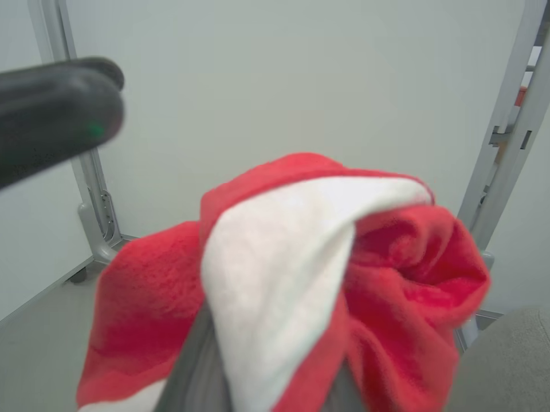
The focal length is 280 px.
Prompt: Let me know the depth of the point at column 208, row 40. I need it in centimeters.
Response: About 56.0 centimeters from the camera.

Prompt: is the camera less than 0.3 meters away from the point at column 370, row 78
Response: no

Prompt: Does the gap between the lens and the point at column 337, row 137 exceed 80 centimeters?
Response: no

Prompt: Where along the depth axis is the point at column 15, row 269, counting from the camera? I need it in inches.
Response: Its depth is about 21.6 inches.

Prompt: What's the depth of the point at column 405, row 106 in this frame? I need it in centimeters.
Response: Roughly 53.4 centimeters from the viewpoint.

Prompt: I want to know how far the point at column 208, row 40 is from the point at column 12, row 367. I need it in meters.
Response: Somewhere around 0.808 meters.

